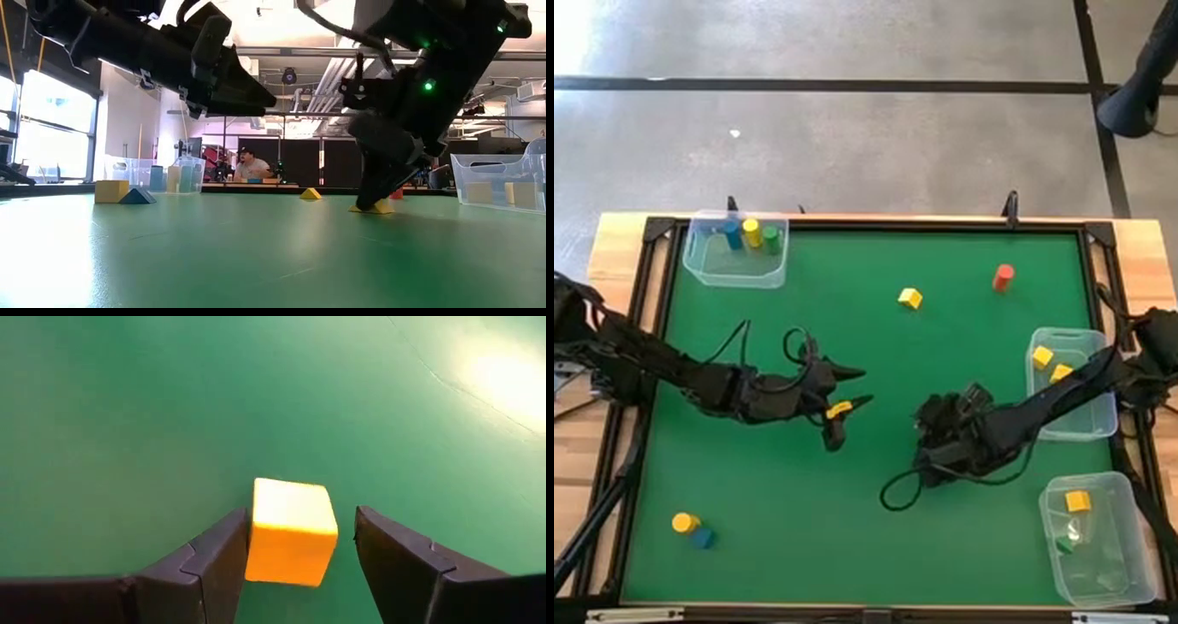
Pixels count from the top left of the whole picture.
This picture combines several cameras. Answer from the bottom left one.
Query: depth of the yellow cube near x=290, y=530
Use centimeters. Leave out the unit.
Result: 9.0
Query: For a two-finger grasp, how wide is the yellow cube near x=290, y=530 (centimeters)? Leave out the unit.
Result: 2.9
